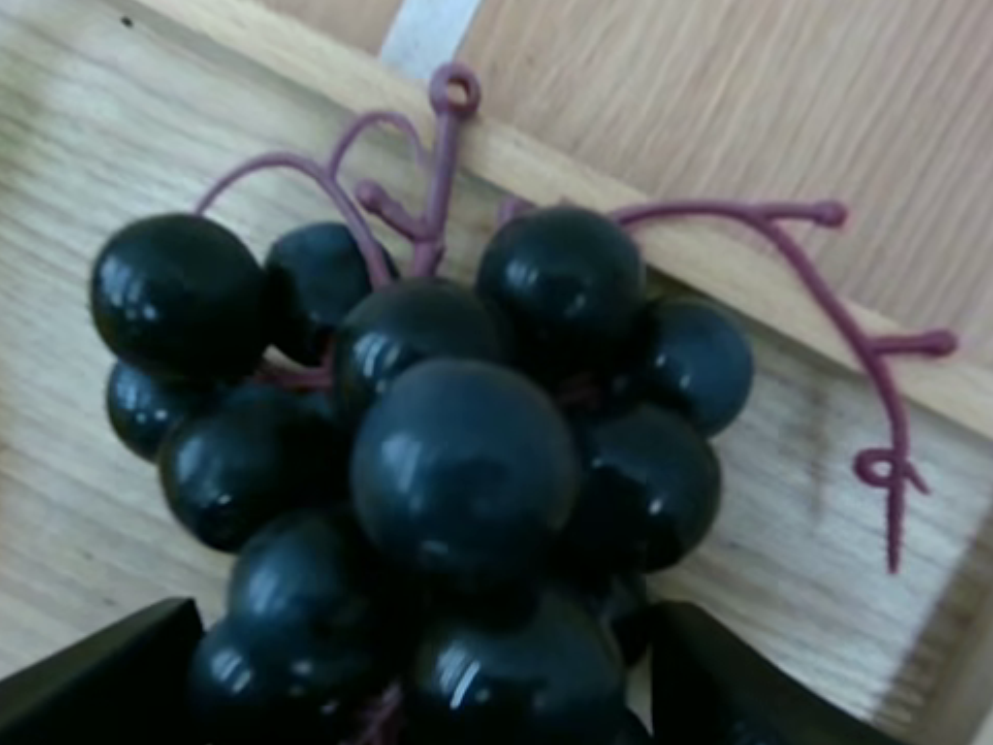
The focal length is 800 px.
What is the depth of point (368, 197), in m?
0.113
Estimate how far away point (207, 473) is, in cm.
9.3
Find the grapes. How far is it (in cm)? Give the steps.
Position in the image: (463, 473)
Edge pixels: (357, 432), (570, 512)
Apparent size = sqrt((570 - 357)**2 + (512 - 432)**2) = 228 px
Real size ~ 2.1 cm
Depth = focal length * real size / apparent size = 800 * 2.1 / 228 = 7.4 cm
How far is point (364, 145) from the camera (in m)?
0.125
